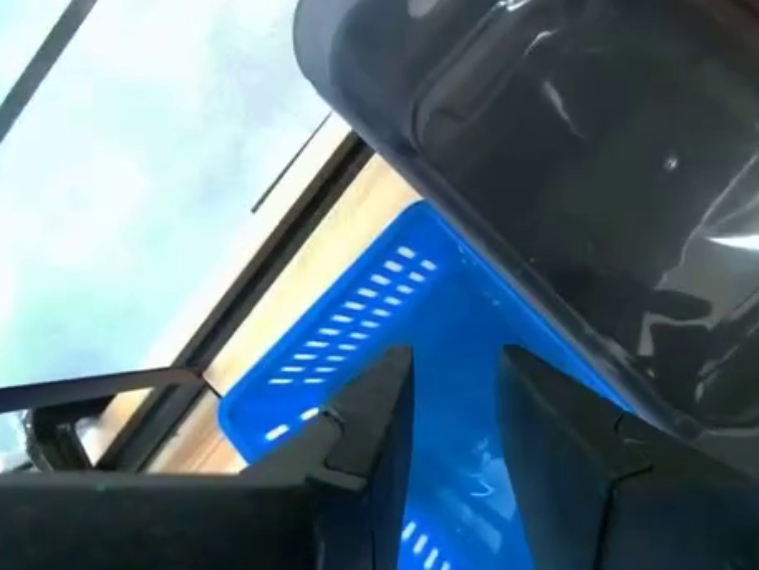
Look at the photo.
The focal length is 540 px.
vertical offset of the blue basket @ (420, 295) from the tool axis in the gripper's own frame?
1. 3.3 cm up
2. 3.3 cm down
2
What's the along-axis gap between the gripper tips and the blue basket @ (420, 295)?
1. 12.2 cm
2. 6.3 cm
1
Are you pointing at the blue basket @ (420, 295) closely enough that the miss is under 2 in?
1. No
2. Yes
2
